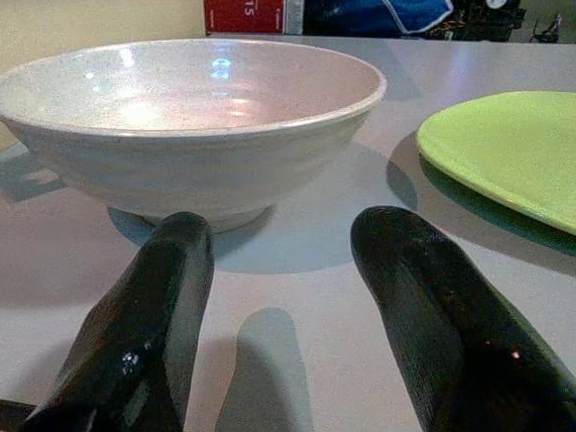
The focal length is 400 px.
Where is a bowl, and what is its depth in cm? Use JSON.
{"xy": [190, 114], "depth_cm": 23.6}
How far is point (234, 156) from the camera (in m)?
0.11
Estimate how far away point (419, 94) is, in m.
0.39
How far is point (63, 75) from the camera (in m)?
0.20
